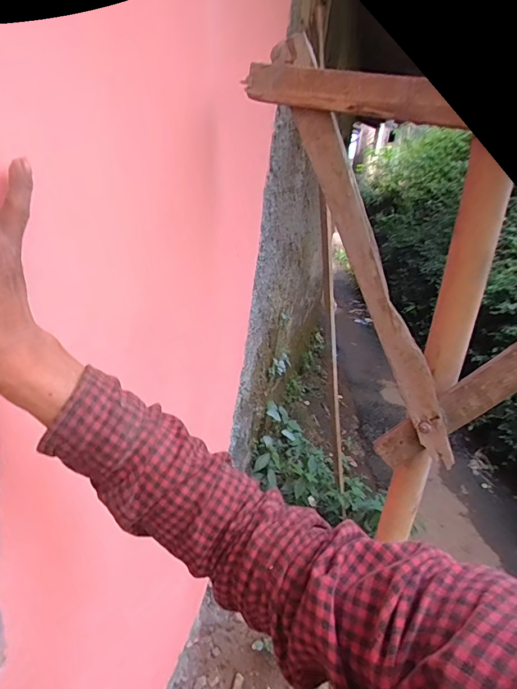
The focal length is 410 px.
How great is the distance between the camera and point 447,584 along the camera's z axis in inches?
8.35

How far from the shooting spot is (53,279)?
78.5 centimetres

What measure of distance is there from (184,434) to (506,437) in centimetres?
273.2

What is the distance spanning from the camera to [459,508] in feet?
6.959

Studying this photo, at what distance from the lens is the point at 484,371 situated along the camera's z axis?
0.570 meters

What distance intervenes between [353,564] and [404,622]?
4.8cm

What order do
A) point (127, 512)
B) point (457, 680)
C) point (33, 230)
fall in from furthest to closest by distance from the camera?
1. point (33, 230)
2. point (127, 512)
3. point (457, 680)

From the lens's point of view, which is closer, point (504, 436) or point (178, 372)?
point (178, 372)

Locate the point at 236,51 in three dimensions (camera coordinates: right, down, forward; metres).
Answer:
(-0.029, -0.384, 0.537)

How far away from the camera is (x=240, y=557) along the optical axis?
11.56 inches

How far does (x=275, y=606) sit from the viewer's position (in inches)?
9.88

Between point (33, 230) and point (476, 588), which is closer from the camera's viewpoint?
point (476, 588)

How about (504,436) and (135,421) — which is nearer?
(135,421)

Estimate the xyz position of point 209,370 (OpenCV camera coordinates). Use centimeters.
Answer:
(-12.6, 6.8, 106.0)

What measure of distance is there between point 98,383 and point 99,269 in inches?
22.77

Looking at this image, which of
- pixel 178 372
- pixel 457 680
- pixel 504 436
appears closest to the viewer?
pixel 457 680

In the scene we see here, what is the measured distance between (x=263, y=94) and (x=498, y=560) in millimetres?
2251

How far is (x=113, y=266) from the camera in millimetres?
795

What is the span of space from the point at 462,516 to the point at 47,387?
7.650 ft

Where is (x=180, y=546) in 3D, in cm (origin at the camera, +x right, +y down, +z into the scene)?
(-5.8, 15.1, 30.5)

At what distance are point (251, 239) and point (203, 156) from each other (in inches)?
13.60

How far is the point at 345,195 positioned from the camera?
0.572m

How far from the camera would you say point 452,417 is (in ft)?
2.011
